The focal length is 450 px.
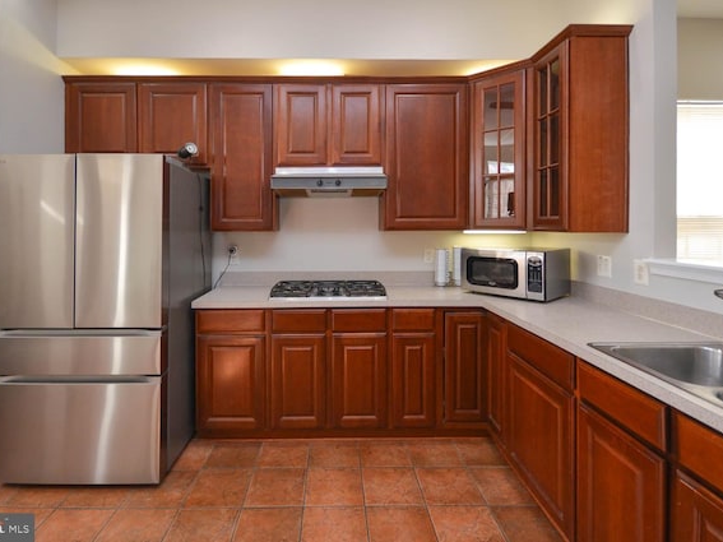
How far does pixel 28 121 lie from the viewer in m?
2.61

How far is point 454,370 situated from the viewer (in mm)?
2824

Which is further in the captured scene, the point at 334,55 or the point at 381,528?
the point at 334,55

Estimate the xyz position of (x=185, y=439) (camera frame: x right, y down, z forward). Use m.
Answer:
(-1.06, 1.01, 2.70)

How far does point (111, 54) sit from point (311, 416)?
2.70 meters

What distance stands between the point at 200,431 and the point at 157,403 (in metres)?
0.58

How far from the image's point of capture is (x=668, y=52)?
210 centimetres

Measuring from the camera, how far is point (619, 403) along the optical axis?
1415 millimetres

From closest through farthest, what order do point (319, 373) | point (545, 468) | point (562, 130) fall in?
point (545, 468) → point (562, 130) → point (319, 373)

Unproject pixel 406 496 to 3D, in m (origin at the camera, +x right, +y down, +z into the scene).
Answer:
(0.22, 1.12, 2.25)

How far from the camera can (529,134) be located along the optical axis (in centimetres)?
269

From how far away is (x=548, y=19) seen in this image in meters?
3.03

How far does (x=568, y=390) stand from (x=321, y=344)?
147 cm

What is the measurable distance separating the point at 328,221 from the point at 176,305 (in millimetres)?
1299

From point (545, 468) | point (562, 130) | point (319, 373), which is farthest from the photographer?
point (319, 373)

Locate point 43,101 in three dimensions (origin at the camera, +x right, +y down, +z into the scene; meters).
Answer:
(-1.95, -1.04, 2.75)

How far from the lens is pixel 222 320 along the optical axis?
275 cm

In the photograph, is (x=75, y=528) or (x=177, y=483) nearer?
(x=75, y=528)

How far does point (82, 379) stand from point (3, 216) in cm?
92

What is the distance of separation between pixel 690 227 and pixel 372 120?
7.54ft

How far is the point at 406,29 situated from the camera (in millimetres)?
3013

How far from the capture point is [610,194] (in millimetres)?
2291

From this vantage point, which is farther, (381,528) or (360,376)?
(360,376)
